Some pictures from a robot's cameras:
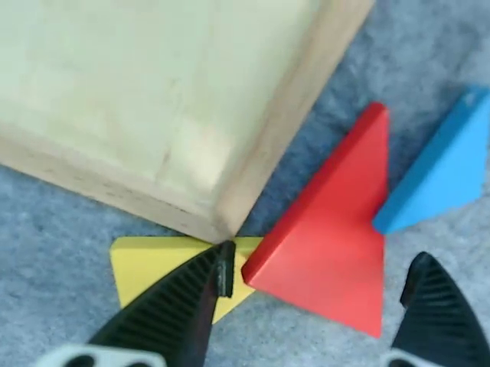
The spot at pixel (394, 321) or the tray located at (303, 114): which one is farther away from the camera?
spot at pixel (394, 321)
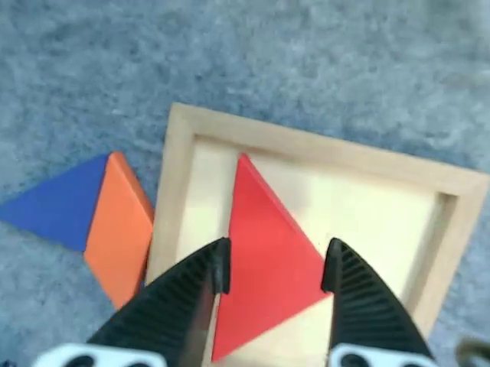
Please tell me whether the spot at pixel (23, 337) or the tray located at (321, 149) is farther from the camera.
spot at pixel (23, 337)
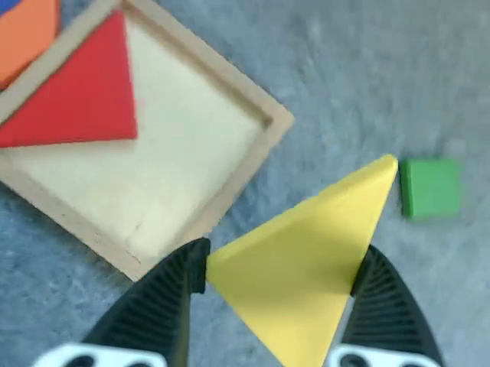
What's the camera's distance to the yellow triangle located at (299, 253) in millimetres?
105
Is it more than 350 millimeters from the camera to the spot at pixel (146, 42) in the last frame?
No.
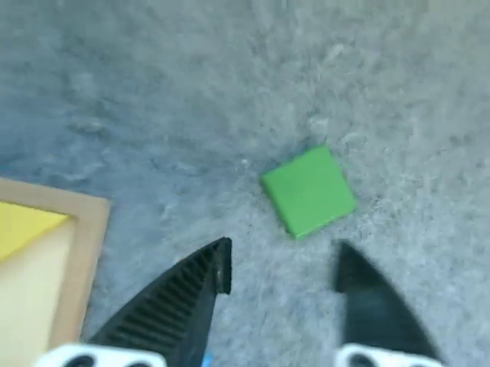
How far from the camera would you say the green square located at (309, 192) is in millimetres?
169
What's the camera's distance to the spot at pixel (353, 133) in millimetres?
179
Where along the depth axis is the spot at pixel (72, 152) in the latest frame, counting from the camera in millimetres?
168
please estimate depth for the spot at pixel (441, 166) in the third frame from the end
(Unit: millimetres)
125
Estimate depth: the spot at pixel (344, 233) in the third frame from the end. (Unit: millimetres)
140
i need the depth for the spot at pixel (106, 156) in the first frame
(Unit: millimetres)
106
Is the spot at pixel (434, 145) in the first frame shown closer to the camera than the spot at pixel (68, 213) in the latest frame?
Yes.
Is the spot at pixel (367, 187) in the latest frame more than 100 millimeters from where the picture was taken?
Yes.
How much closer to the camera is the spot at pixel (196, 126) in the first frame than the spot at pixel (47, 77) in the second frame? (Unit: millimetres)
38
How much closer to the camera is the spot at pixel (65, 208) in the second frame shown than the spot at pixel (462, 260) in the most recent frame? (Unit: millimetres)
33
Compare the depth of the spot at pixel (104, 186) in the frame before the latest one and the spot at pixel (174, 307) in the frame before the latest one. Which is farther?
spot at pixel (104, 186) in the frame before the latest one
